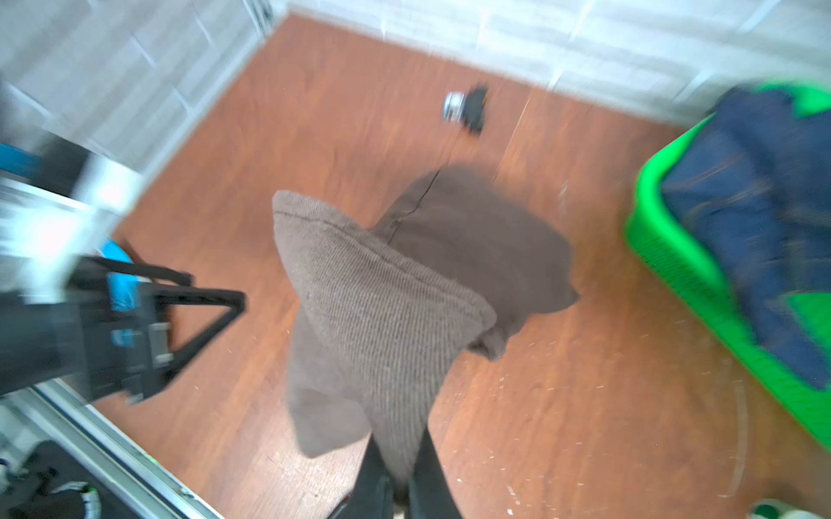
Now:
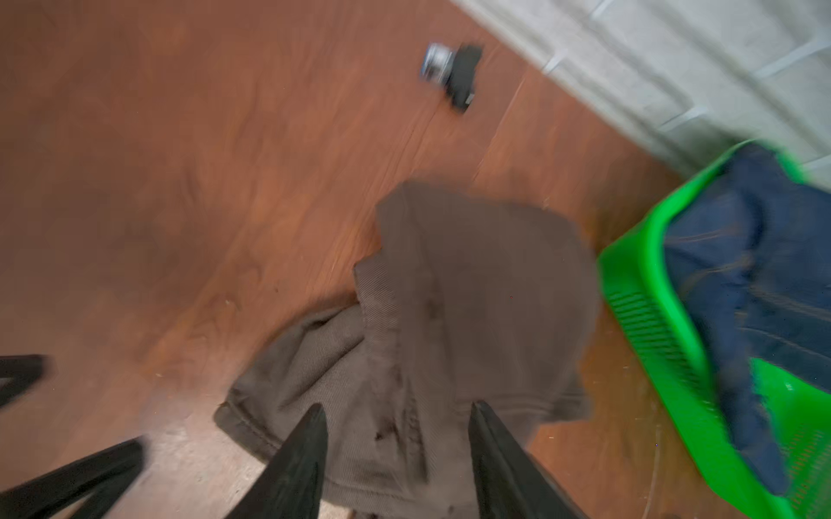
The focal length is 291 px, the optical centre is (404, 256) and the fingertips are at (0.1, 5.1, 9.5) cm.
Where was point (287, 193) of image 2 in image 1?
[357, 212]
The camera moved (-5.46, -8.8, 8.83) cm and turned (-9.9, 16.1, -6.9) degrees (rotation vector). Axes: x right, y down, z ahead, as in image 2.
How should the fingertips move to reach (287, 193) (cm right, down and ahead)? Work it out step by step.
Match in image 1: (357, 212)
Lens distortion: small
With the camera's turn undone = (357, 212) rotated by (9.9, -16.1, 6.9) degrees = (272, 140)
Parallax in y = 140 - 193 = -53 px
Pixels from centre = 140 - 256 = -116 px
Depth = (focal length * move down - pixels from centre * move ahead) / parallax = (291 * (-8.8) - (-116) * 8.83) / (-53) = (-2560.8 - (-1024.28)) / (-53) = -1536.52 / (-53) = 29.0 cm
Right of the camera ~ -11.7 cm
Down from the camera ~ -5.9 cm
From the fingertips = (right, down, depth) - fingertips = (-11.7, -5.9, 29.0) - (0.1, 5.1, 9.5) = (-11.8, -11.0, 19.5) cm
Between the fingers? no
